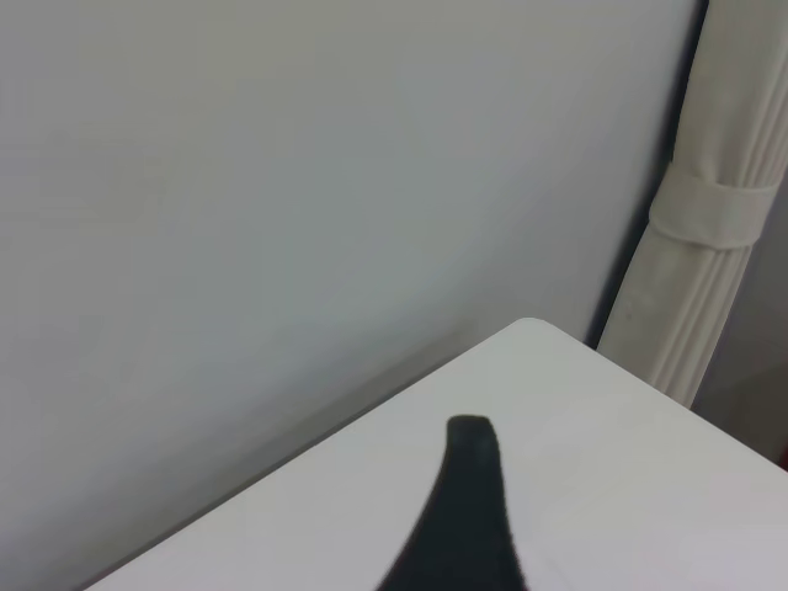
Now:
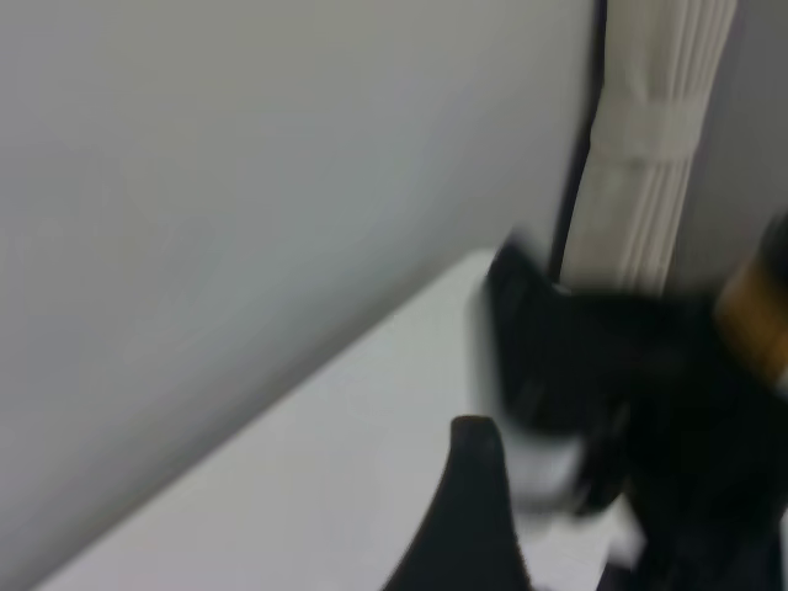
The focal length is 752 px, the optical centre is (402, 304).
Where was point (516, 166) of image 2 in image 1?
[574, 233]
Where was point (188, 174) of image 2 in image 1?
[256, 196]
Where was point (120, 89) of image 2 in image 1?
[203, 98]
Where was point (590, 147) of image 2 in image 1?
[648, 223]
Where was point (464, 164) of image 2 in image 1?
[525, 223]
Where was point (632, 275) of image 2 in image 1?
[674, 360]
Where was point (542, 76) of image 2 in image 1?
[614, 146]
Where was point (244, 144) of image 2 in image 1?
[316, 173]
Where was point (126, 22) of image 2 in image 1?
[221, 30]
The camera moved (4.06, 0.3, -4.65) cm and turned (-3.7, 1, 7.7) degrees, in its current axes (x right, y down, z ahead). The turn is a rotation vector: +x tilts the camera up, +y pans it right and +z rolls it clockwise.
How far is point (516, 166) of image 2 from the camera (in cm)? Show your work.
Match in image 1: (574, 233)
Lens distortion: small
Corrected for the turn = (574, 233) rotated by (3.7, -1, -7.7) degrees = (547, 162)
Disparity in x = 547 - 516 = 31 px
Pixels from centre = 547 - 402 = 145 px
Depth = (focal length · move right - pixels from centre · move ahead) / disparity = (752 · 4.06 - 145 · (-4.65)) / 31 = (3053.12 - (-674.25)) / 31 = 3727.37 / 31 = 120.2 cm
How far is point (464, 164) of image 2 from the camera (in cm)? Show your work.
Match in image 1: (525, 223)
Lens distortion: small
Corrected for the turn = (525, 223) rotated by (3.7, -1, -7.7) degrees = (497, 159)
Disparity in x = 497 - 464 = 33 px
Pixels from centre = 497 - 402 = 95 px
Depth = (focal length · move right - pixels from centre · move ahead) / disparity = (752 · 4.06 - 95 · (-4.65)) / 33 = (3053.12 - (-441.75)) / 33 = 3494.87 / 33 = 105.9 cm
